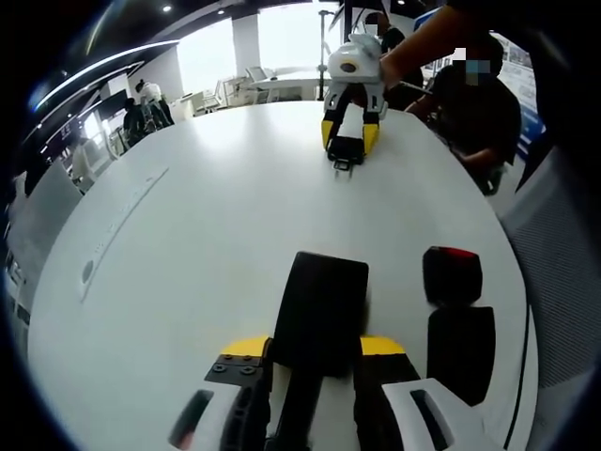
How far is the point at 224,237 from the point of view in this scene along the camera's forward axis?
0.187 meters

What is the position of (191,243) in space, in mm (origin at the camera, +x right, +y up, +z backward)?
(-126, -3, -183)

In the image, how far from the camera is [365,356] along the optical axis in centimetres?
8.0

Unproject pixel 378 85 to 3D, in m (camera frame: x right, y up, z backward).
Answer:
(0.106, 0.243, -0.226)

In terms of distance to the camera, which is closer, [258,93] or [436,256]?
[436,256]

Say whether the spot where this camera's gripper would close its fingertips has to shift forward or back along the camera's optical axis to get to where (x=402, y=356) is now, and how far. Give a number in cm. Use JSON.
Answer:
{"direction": "back", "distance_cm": 4.2}

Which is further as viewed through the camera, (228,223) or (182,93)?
(182,93)

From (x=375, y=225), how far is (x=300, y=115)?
16.09 inches

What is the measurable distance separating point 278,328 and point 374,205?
0.536 ft

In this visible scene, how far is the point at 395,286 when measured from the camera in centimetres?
14.9

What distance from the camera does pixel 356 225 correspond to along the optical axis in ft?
0.626

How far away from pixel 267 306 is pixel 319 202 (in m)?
0.123

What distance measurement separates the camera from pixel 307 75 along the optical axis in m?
1.461

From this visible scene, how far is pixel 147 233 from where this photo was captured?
0.648 ft

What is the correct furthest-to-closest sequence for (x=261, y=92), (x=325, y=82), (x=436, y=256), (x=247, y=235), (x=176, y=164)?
1. (x=261, y=92)
2. (x=325, y=82)
3. (x=176, y=164)
4. (x=247, y=235)
5. (x=436, y=256)

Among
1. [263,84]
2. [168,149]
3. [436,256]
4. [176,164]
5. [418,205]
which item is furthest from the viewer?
[263,84]

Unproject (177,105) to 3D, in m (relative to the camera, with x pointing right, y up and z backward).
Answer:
(-2.515, 2.573, -2.478)

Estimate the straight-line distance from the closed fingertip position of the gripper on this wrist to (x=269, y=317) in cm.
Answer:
4.0

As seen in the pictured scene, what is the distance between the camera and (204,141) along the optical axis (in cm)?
37.7

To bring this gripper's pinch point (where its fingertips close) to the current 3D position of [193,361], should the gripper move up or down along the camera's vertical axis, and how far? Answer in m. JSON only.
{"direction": "down", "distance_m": 0.033}

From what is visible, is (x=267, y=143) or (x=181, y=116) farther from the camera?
(x=181, y=116)

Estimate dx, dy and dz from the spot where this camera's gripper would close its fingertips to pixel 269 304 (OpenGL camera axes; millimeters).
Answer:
(-34, 10, -28)

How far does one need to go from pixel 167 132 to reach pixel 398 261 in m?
0.850

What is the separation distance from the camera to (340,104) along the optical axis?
0.261 meters

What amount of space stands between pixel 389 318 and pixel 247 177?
0.239 m

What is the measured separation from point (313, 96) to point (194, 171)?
2325mm

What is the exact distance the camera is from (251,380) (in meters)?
0.063
